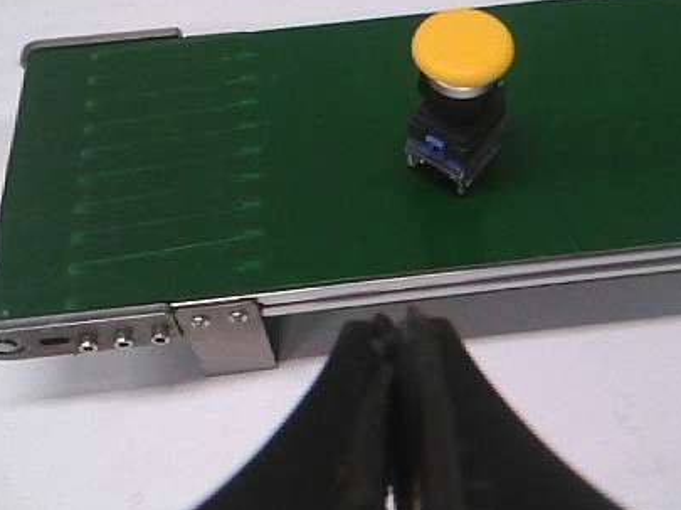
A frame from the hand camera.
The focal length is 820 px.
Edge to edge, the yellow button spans 3.7 cm.
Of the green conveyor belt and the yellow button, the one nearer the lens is the yellow button.
